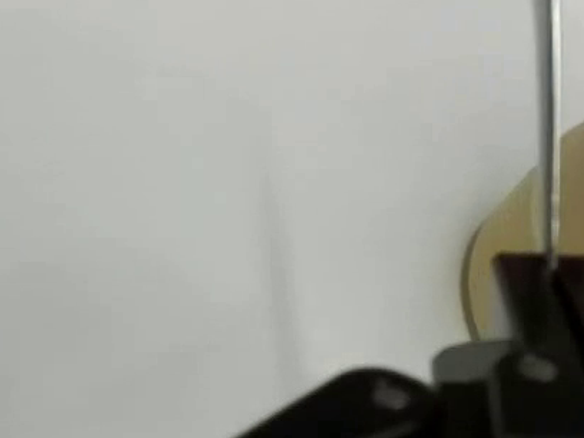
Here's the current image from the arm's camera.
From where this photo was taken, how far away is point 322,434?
113 millimetres
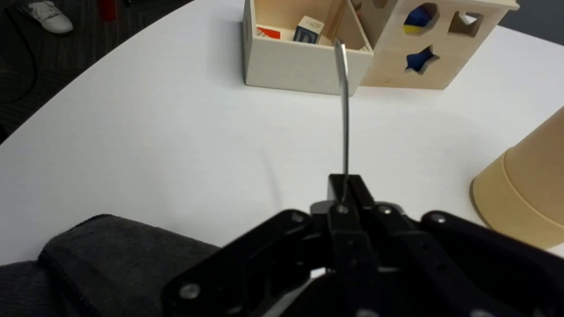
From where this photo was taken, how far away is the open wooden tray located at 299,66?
350 millimetres
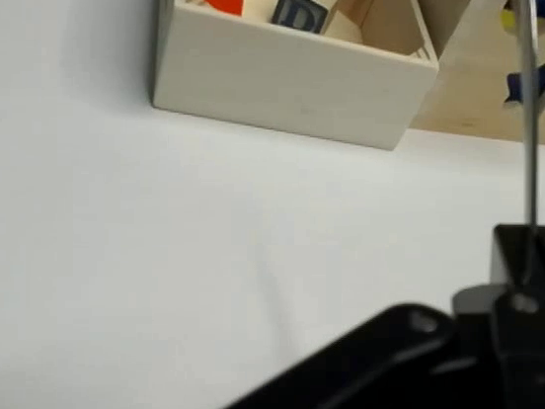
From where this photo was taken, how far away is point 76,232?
312 millimetres
